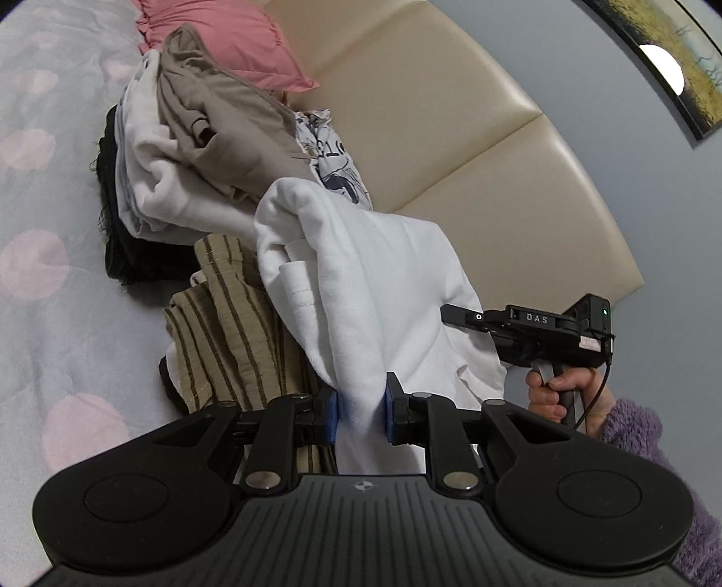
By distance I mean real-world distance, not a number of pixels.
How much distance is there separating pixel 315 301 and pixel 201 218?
0.121 metres

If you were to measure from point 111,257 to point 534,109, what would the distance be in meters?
0.833

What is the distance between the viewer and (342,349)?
0.128 metres

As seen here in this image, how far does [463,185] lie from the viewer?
0.714 meters

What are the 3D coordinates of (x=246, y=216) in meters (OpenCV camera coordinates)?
(-0.087, -0.064, 0.239)

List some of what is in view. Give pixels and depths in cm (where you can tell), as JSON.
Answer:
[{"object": "white sweatshirt", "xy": [375, 280]}, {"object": "cream padded headboard", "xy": [451, 135], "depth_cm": 70.2}]

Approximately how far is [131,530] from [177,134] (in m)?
0.213

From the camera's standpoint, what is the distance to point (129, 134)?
174 millimetres

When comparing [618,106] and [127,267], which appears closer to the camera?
[127,267]

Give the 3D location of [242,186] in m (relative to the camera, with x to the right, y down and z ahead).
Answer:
(-0.083, -0.080, 0.215)

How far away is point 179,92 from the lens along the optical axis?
0.599 ft

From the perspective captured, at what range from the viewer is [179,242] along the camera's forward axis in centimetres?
22.2

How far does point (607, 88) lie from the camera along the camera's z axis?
0.562m

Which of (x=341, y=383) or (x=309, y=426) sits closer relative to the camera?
(x=309, y=426)

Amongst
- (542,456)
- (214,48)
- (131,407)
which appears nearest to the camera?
(542,456)

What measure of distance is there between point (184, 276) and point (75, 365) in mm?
119

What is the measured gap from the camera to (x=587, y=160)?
2.084 ft

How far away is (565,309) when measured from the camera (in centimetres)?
65.0
